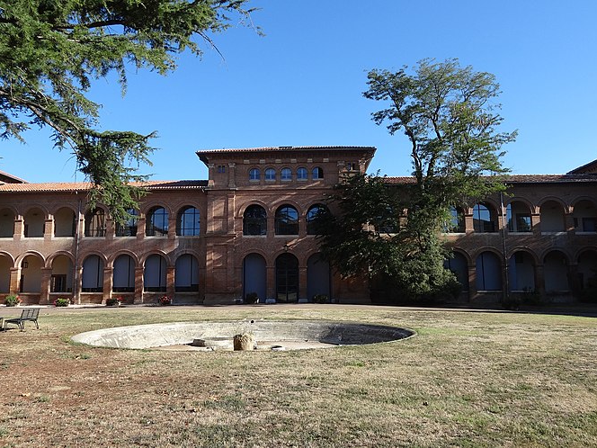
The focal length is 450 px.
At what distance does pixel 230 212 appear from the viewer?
32716 millimetres

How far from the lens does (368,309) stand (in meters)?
23.3

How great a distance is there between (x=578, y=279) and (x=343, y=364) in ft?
102

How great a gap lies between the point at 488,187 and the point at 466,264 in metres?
6.40

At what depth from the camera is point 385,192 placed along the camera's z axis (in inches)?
1201

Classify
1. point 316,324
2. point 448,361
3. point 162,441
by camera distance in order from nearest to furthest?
point 162,441 → point 448,361 → point 316,324

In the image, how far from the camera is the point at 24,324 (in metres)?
15.6

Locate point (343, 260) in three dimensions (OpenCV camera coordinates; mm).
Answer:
(2977, 2398, 29659)

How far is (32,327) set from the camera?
1477 cm

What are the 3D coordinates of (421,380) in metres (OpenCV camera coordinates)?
(1.89, 2.42, 6.97)

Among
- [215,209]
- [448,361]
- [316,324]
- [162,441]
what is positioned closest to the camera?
[162,441]

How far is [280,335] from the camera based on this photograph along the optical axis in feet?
54.7

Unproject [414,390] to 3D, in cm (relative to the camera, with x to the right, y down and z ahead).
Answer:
(163, 235, 639)

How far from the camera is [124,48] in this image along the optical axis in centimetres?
826

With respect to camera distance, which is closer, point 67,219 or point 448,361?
point 448,361

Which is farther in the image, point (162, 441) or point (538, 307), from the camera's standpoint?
point (538, 307)

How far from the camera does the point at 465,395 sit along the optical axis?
6180mm

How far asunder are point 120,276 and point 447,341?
27828mm

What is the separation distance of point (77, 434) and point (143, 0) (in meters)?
7.59

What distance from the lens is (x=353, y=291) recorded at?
31.7 metres

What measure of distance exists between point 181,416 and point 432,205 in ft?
88.1

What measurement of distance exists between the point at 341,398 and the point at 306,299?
86.3ft
